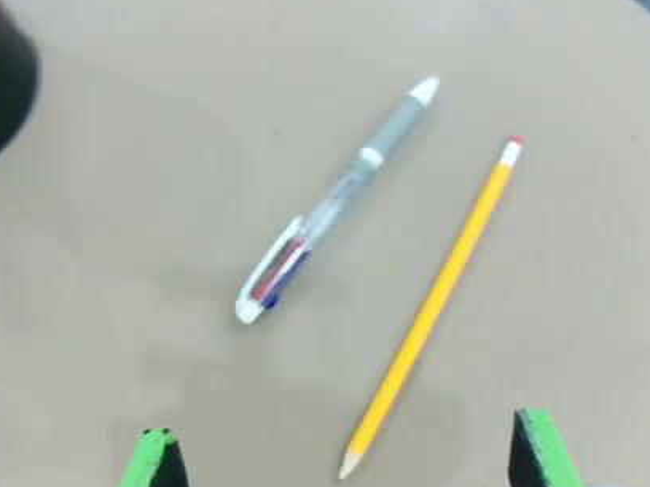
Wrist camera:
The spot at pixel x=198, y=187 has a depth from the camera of 24.8 cm.
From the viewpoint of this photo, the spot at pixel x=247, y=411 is 23.6 cm away.
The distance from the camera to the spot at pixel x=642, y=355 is 27.0 cm.
